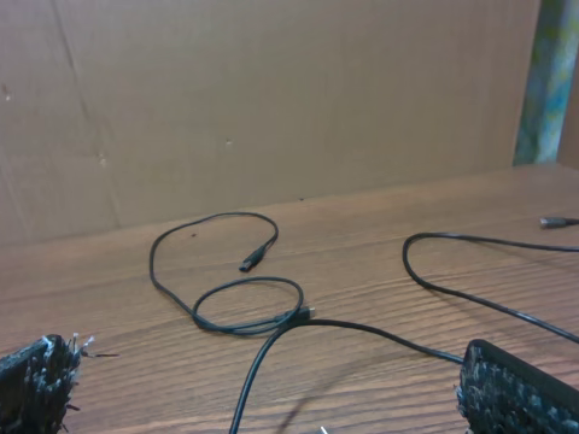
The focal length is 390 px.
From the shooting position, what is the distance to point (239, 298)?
1.384ft

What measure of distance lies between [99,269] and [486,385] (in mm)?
514

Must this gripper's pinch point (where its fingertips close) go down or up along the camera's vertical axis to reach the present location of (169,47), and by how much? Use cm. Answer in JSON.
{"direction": "up", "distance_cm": 26.8}

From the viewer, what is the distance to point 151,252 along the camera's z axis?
533 mm

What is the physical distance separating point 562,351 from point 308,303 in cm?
21.6

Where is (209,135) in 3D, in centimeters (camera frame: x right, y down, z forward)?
(-12.1, -12.3, 58.5)

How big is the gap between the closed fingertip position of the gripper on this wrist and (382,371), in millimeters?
251

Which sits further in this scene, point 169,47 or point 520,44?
point 520,44

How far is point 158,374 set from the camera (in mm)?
335

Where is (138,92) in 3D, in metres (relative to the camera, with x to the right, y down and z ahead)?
(-0.216, -0.178, 0.546)

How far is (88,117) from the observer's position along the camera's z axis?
550 mm

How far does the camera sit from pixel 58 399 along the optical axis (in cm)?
8.7

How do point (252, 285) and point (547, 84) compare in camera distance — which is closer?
point (252, 285)

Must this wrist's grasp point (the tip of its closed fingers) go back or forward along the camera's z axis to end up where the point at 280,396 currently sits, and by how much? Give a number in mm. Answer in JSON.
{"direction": "forward", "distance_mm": 210}

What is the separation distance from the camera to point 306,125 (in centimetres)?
60.1

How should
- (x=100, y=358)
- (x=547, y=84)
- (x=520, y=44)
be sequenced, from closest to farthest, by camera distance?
1. (x=100, y=358)
2. (x=520, y=44)
3. (x=547, y=84)

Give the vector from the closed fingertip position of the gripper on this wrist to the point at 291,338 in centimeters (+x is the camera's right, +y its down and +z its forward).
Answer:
(0.6, 7.7, 26.5)

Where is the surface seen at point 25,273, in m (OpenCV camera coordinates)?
(-0.363, 0.077, 0.520)

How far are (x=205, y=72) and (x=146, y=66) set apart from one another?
0.08 meters

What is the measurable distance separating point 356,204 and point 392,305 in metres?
0.24

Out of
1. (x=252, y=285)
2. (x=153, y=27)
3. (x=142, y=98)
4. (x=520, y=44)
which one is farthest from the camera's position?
(x=520, y=44)

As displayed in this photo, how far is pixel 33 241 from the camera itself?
607 mm

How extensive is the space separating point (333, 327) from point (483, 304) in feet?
0.46

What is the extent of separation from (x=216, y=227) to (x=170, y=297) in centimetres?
16.9

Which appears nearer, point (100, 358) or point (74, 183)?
point (100, 358)

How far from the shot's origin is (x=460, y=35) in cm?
58.0

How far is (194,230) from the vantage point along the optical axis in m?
0.58
